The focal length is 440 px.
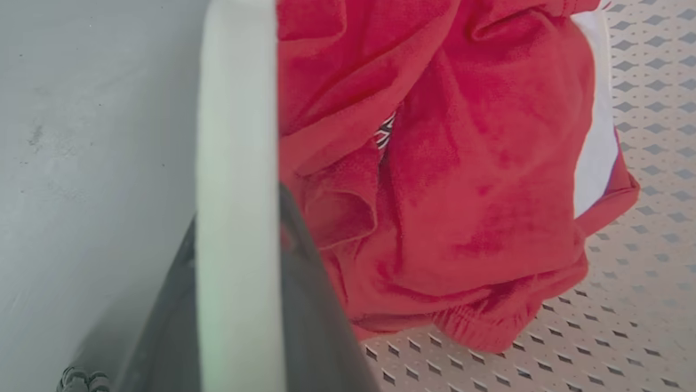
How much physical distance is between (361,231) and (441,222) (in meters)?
0.039

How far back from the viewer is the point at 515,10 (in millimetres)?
225

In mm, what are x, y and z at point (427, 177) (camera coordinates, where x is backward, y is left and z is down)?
(-210, -35, -9)

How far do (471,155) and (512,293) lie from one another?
0.088 meters

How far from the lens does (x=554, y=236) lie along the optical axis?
0.242m

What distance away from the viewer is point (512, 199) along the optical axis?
234 millimetres

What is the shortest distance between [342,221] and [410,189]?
3.4 cm

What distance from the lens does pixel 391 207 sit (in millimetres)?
214

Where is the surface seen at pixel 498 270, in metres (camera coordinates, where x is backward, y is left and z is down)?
(-0.236, -0.072, 0.036)

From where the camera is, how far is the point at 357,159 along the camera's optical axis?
0.656 feet

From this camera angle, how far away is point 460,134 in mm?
210

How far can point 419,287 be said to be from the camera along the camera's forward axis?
22.6cm

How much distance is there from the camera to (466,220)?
22.3 centimetres

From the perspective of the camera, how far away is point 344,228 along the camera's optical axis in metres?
0.206

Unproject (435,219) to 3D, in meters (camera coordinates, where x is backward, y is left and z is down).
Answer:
(-0.215, -0.039, 0.010)
